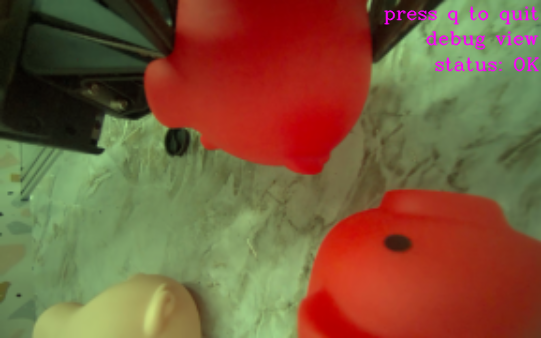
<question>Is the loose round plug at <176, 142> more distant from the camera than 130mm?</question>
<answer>yes</answer>
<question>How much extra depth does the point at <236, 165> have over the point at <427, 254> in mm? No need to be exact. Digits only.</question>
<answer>133</answer>
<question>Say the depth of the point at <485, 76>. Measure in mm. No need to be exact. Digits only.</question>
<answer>115</answer>
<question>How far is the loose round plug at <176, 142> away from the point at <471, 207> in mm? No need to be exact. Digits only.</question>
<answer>241</answer>
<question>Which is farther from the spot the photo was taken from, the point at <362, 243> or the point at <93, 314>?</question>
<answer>point at <93, 314></answer>
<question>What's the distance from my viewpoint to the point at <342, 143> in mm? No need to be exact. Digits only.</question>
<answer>147</answer>
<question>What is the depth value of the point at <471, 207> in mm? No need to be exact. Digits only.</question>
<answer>66</answer>
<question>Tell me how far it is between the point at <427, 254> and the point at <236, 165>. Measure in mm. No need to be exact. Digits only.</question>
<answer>157</answer>
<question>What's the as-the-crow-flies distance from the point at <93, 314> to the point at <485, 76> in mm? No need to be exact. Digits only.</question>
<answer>296</answer>
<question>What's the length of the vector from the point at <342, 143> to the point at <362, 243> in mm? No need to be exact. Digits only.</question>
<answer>93</answer>
